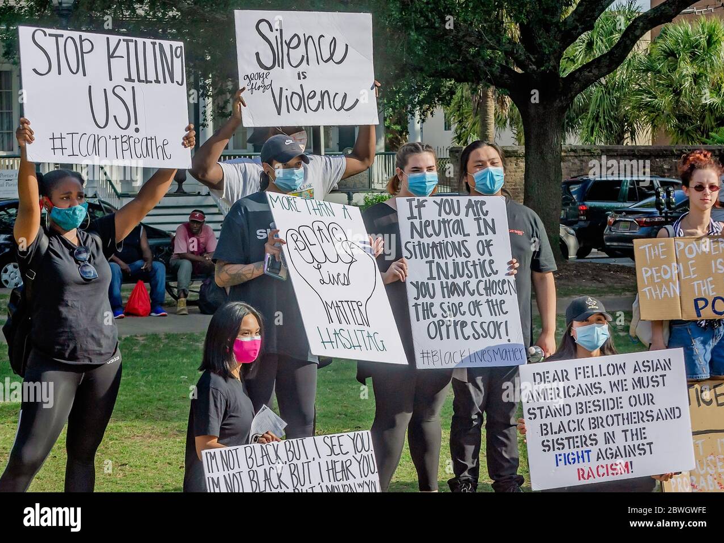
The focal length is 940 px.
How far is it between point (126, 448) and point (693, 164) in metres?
3.98

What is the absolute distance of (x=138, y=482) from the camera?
18.3 ft

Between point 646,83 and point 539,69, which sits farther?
point 646,83

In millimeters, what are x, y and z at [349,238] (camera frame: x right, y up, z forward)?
(-61, 166, 4699)

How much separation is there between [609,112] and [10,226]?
882 inches

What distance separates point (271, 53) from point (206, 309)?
6136 mm

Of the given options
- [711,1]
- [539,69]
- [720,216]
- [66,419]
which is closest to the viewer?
[66,419]

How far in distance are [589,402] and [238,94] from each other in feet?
7.83

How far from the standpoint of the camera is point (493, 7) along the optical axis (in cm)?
1286

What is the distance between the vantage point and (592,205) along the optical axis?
1950 cm

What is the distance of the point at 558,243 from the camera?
1549 cm

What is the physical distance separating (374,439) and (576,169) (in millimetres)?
18940

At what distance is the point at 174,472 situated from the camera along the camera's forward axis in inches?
229

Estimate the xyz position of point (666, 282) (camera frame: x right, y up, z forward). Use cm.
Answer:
(155, -5, 479)

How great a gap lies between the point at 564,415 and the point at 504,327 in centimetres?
57

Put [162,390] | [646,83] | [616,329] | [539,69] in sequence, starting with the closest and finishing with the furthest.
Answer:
[162,390], [616,329], [539,69], [646,83]

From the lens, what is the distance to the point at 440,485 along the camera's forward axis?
5.52 meters

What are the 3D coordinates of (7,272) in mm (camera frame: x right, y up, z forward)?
(-5212, -21, 13828)

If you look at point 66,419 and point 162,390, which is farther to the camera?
point 162,390

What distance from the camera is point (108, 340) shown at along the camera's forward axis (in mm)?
4390

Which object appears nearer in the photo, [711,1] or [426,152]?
[426,152]

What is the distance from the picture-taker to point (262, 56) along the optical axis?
5.03m

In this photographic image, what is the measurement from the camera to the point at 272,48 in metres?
5.04
